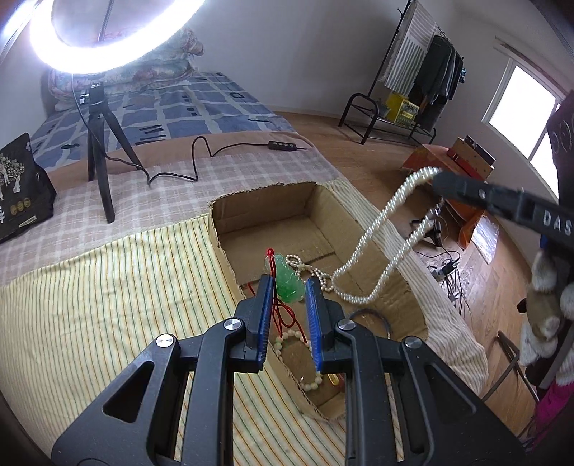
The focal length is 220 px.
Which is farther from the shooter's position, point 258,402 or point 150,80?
point 150,80

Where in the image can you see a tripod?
(97, 151)

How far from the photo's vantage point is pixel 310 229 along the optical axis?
1.088 feet

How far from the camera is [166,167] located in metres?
0.357

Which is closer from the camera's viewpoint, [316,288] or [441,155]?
[316,288]

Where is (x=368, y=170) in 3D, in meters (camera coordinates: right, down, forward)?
(0.538, -0.373, 1.365)

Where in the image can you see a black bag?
[22, 186]

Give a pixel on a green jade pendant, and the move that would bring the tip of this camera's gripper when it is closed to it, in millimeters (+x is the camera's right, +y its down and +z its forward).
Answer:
(287, 281), offset (0, -3, -7)

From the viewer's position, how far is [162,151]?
0.387 m

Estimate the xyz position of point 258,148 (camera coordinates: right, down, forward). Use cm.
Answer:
(-6.7, -17.7, 48.1)

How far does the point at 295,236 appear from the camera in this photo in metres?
0.316

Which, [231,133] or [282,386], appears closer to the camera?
[282,386]

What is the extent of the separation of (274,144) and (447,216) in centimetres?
148.7

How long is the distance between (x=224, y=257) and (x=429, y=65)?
236.1 cm

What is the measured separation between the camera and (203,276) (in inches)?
9.53

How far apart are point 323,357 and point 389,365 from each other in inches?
0.98

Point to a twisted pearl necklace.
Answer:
(377,244)

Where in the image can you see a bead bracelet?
(287,335)

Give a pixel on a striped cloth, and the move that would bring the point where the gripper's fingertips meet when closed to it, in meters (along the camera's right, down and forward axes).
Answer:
[108, 305], offset (-0.202, 0.054, 0.045)

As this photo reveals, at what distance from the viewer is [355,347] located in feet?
0.215

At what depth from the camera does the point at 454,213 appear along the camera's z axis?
130.0cm

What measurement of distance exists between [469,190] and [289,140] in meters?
0.511

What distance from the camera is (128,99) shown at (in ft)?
1.956
